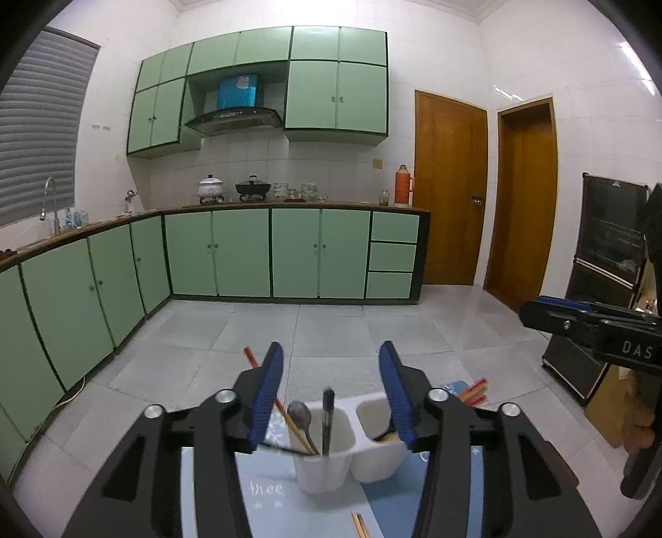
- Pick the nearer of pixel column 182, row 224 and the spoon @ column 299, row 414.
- the spoon @ column 299, row 414
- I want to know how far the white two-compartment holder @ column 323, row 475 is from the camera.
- 0.23 m
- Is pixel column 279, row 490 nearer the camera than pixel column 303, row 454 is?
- nope
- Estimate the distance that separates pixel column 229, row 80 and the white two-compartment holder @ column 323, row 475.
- 2.52 m
